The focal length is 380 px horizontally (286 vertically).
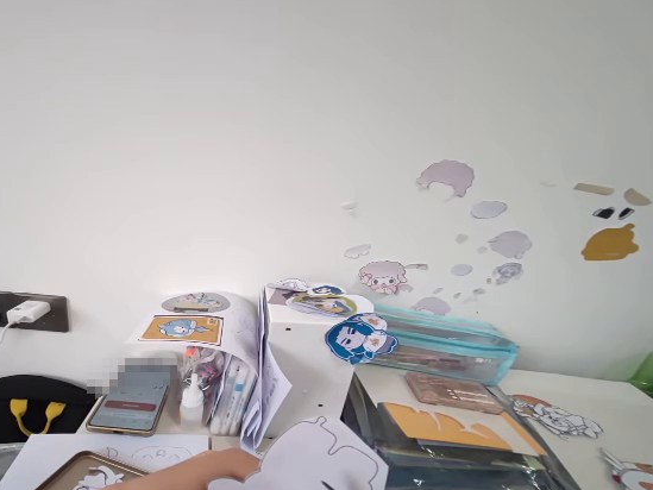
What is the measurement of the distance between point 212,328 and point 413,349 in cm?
28.7

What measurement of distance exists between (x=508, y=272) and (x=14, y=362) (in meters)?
0.831

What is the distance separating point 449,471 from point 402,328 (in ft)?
0.757

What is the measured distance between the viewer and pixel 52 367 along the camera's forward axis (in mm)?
532

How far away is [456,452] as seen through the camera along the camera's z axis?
38.8cm

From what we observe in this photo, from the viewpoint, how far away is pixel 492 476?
37.5 cm

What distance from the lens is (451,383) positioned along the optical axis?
0.514 metres

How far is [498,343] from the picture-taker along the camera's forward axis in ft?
1.897

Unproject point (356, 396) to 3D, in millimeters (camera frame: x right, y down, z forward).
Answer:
(42, 254, 469)

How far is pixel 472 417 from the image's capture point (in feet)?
1.495

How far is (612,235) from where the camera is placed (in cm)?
66.0

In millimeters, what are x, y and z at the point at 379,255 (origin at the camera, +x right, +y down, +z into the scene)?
(71, 25, 593)

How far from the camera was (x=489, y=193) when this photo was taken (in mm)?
599

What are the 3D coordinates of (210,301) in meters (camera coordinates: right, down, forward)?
(-0.155, 0.101, 0.496)

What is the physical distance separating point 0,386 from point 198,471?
28.30 inches

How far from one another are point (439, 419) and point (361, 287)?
0.248 metres

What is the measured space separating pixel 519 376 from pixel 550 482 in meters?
0.258

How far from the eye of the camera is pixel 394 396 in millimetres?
459
